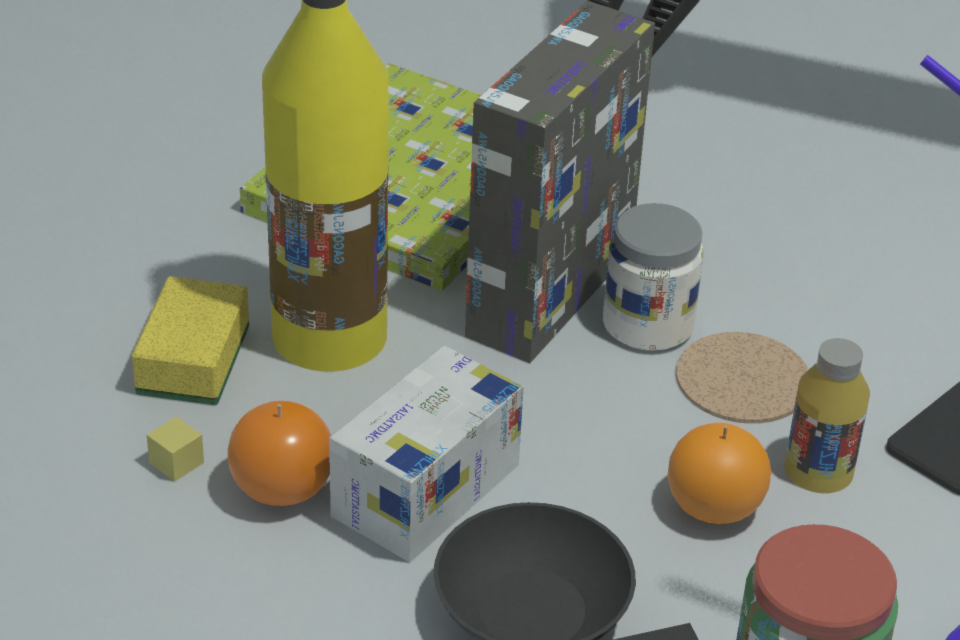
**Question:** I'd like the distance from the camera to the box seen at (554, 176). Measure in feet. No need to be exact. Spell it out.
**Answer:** five feet

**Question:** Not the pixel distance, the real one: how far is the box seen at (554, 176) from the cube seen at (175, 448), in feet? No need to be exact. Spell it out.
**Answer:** one foot

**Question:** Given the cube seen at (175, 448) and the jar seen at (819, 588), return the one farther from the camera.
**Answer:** the cube

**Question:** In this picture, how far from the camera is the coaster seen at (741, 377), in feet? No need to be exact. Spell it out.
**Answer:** five feet

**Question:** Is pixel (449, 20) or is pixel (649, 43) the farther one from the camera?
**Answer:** pixel (449, 20)

